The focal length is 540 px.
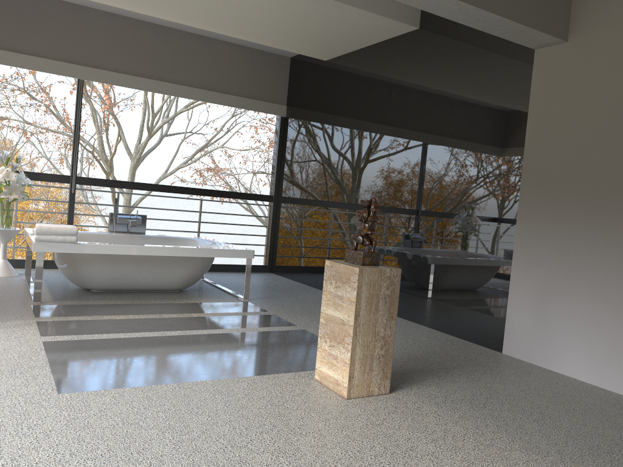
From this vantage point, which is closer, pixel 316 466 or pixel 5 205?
pixel 316 466

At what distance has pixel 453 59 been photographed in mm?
4766

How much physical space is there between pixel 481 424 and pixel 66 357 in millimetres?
2295

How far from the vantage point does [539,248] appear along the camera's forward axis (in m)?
3.92

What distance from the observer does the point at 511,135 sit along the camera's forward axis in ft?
13.7

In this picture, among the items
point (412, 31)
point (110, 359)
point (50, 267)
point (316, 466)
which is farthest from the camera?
point (50, 267)

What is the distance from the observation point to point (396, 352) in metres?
3.88

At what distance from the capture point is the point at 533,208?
3.98m

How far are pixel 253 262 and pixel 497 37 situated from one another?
19.8 feet

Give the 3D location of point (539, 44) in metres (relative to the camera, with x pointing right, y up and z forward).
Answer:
(1.66, 1.34, 3.91)

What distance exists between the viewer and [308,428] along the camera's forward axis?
241 cm

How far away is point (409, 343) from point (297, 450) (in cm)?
216

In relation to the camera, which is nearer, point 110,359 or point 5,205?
point 110,359

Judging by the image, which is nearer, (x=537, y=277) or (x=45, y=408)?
(x=45, y=408)

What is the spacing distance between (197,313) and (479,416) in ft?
8.44

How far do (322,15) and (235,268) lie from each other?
11.7 feet

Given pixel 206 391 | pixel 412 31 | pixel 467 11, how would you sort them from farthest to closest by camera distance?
pixel 412 31 → pixel 467 11 → pixel 206 391

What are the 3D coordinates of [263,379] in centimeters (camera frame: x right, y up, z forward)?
(-27, -85, 302)

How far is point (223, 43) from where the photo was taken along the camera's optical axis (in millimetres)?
6936

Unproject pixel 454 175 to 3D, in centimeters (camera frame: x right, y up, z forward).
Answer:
(124, 46, 468)

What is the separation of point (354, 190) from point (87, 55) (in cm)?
339

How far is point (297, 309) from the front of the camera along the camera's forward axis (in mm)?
5135

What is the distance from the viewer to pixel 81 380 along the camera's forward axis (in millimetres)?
2757
